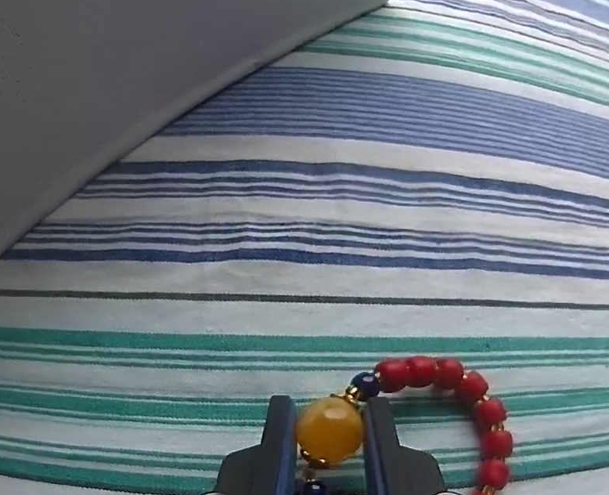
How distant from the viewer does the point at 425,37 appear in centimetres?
24.7

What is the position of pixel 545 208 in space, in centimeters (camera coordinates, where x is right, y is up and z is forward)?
(10.0, 1.8, 18.3)

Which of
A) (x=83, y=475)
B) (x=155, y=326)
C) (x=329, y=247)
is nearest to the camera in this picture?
(x=83, y=475)

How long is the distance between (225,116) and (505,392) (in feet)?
0.49

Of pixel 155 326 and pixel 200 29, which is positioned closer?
pixel 155 326

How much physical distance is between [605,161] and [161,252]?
21.0 centimetres

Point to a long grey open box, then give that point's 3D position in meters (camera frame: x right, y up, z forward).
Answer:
[56, 45], at (-0.074, 0.061, 0.122)

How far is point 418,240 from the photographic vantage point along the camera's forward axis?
16.7 centimetres

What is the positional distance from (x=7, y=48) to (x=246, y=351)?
11.3 cm

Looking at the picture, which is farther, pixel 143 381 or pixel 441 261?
pixel 441 261

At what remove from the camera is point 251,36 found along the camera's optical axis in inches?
7.65

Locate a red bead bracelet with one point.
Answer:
(487,421)

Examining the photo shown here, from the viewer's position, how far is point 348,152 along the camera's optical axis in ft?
0.61

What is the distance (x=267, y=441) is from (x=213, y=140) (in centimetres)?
12.7

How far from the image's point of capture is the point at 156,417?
0.12 m

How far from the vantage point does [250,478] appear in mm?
82

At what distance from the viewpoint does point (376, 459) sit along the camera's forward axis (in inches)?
3.46

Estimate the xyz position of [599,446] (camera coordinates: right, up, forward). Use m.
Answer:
(0.097, -0.064, 0.127)

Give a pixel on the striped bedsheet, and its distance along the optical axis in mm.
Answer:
(409, 210), 175 mm

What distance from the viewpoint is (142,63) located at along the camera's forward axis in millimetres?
156
